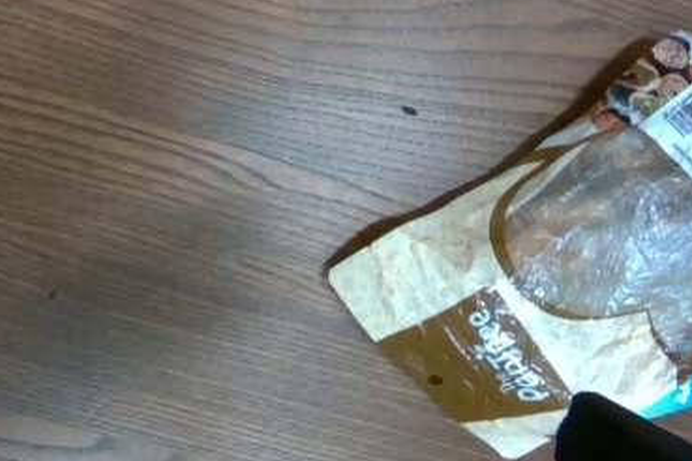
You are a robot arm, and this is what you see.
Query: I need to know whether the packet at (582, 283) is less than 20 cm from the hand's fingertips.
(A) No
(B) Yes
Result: (A)
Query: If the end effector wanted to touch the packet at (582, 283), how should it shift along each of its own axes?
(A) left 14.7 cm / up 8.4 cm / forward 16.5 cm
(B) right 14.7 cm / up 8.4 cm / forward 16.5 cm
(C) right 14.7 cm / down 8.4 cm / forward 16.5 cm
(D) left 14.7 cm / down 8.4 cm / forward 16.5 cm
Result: (C)
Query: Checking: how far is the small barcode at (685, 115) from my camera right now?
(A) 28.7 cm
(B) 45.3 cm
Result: (A)
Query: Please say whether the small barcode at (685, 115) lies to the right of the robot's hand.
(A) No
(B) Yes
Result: (B)
